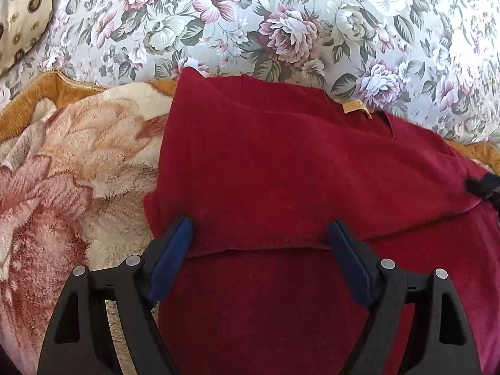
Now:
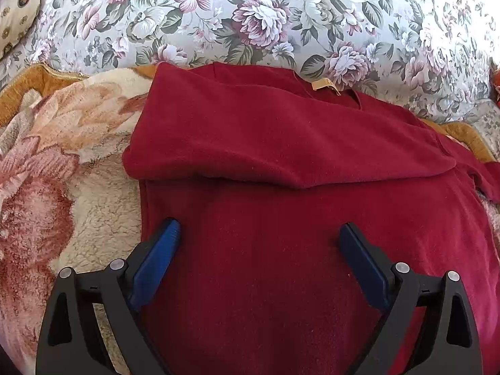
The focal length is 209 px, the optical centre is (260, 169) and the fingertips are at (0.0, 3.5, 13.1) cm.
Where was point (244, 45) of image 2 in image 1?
[271, 61]
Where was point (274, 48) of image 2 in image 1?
[304, 65]
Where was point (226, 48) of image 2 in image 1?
[252, 64]
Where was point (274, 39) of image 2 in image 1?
[304, 55]
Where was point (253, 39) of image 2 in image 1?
[281, 54]
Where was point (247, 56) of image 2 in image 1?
[274, 73]
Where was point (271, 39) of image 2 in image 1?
[301, 55]
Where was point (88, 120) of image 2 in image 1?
[101, 144]
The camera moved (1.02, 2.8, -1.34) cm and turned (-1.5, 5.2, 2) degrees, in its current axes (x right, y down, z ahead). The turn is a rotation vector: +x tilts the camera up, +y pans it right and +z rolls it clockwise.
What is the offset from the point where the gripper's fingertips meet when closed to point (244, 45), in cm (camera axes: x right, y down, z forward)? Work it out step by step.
Match in image 1: (271, 61)
Lens distortion: too large to triangulate
Estimated depth ≈ 26.2 cm
Right of the camera ≈ -2.4 cm
Down from the camera ≈ -18.0 cm
Offset = (right, down, depth) - fingertips = (-2.4, -18.0, 26.2) - (0.0, 3.5, 13.1) = (-2.4, -21.5, 13.1) cm
Between the fingers? no
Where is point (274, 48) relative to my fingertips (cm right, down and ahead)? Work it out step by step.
Match in image 1: (304, 65)
Lens distortion: too large to triangulate
Estimated depth ≈ 26.8 cm
Right of the camera ≈ 2.1 cm
Down from the camera ≈ -17.8 cm
Offset = (right, down, depth) - fingertips = (2.1, -17.8, 26.8) - (0.0, 3.5, 13.1) = (2.1, -21.3, 13.7) cm
Between the fingers? no
